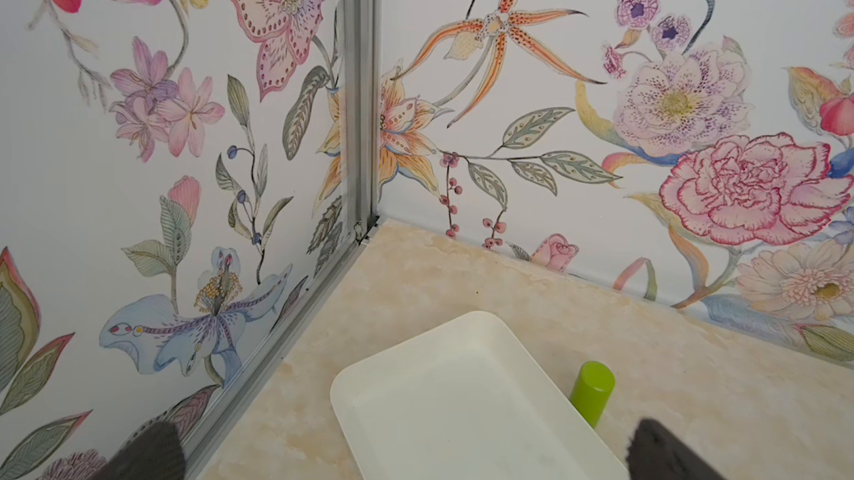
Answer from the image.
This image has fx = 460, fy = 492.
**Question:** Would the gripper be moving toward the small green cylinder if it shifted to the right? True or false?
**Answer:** true

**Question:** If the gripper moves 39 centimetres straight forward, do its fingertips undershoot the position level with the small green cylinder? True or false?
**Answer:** false

